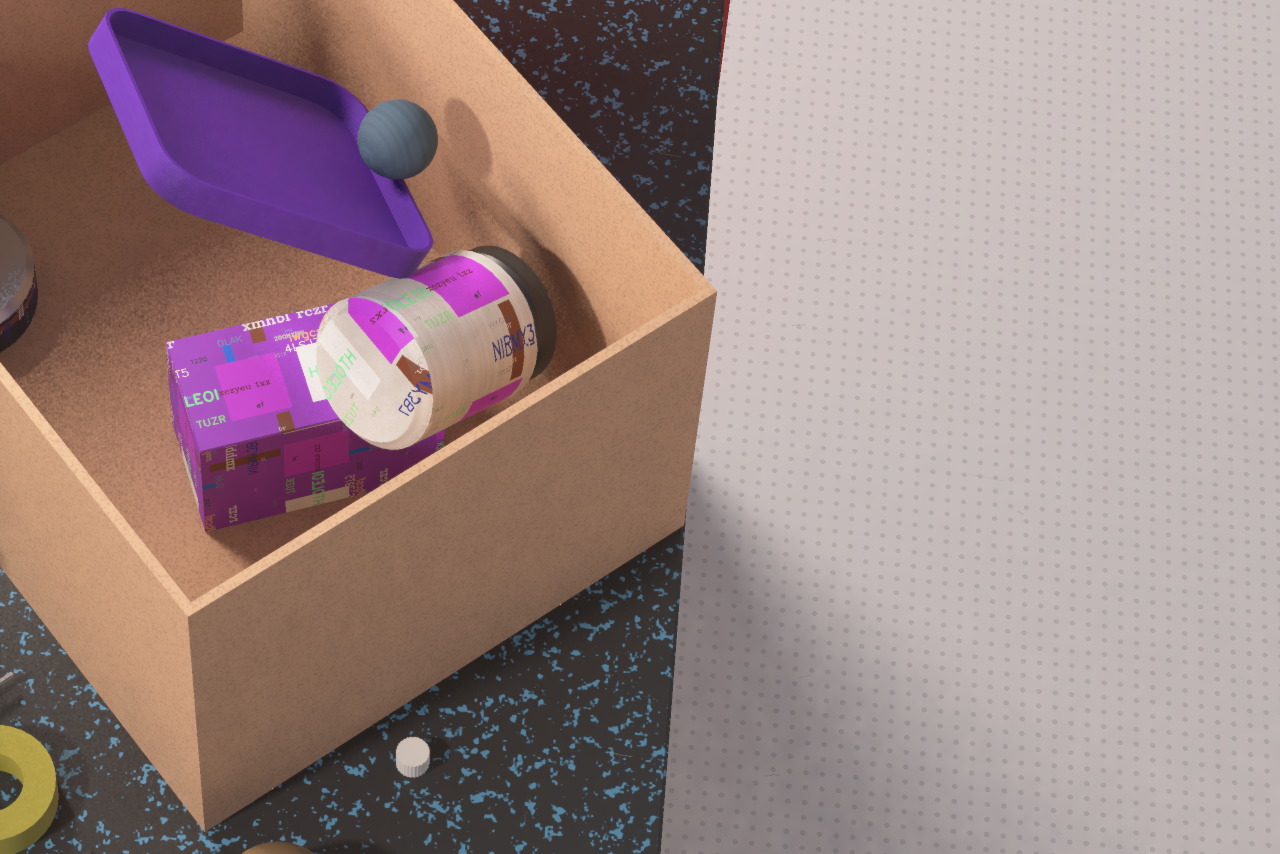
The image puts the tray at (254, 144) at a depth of 1.87 m.
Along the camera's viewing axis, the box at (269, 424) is 1.91 m out.
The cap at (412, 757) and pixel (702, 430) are 1.04 m apart.
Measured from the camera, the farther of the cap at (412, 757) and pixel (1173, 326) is pixel (1173, 326).
